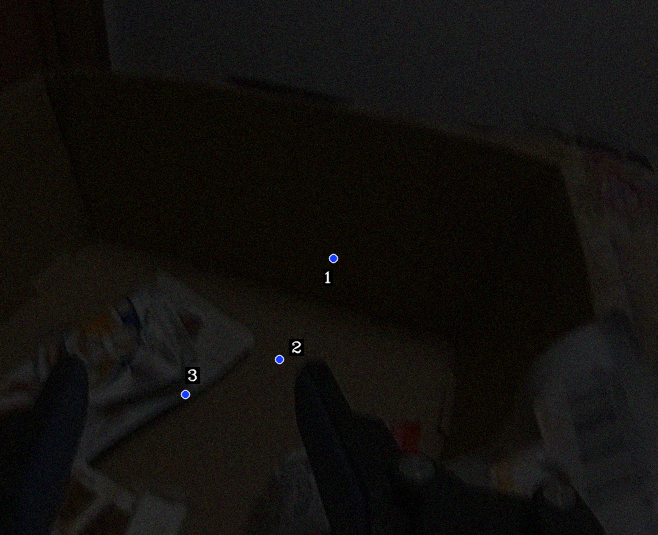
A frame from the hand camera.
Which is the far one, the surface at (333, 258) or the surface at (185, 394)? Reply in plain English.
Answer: That's the surface at (333, 258).
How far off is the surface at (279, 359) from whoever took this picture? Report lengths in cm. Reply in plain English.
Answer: The depth is 27.5 cm.
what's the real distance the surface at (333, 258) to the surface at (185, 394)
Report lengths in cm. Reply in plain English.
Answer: Roughly 11.3 cm.
